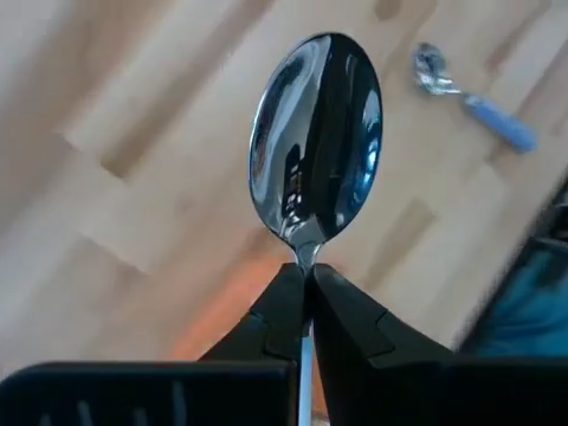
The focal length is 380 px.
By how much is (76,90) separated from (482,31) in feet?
1.039

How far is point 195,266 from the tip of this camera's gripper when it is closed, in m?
0.163

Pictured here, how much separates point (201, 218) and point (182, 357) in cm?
9.8

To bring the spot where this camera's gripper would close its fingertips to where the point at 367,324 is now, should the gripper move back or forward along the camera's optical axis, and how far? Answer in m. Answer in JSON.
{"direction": "back", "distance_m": 0.040}

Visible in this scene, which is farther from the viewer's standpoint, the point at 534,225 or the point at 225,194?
the point at 534,225

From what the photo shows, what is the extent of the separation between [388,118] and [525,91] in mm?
153

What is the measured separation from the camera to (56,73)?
8.36 inches

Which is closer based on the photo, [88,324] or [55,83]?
[55,83]

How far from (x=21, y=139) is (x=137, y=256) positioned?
9.4cm

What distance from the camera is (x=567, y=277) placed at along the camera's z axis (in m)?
0.400

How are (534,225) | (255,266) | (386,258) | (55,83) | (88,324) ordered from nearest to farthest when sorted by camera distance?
1. (55,83)
2. (88,324)
3. (255,266)
4. (386,258)
5. (534,225)

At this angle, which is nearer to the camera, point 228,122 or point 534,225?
point 228,122

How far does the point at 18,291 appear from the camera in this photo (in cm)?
21.9

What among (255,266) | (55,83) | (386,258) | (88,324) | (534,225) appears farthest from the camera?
(534,225)

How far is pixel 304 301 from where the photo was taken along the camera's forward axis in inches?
3.28

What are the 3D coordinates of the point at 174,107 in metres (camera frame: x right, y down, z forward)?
(-0.069, -0.067, 0.239)

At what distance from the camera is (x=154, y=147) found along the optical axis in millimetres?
238

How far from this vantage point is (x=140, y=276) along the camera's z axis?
244 mm

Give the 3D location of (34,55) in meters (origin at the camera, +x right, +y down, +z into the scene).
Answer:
(-0.139, -0.088, 0.207)

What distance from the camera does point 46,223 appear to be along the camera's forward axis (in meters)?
0.220

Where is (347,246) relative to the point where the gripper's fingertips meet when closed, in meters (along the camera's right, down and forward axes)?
(0.043, 0.006, 0.192)

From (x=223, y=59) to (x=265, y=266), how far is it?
14.4 cm

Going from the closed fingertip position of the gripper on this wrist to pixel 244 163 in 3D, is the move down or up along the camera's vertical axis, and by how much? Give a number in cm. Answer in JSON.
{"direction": "up", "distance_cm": 5.3}

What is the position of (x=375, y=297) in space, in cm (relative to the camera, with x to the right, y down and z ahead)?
(7.6, 7.0, 31.9)

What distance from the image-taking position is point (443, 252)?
340 mm

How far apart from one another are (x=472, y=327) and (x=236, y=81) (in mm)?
310

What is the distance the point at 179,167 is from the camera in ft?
0.805
